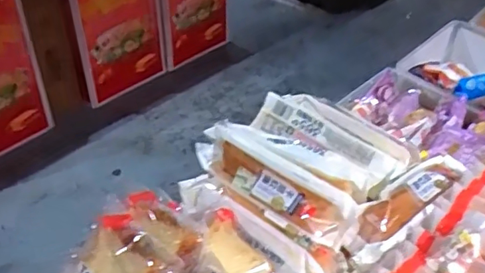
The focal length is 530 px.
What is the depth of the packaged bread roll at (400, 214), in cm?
71.1
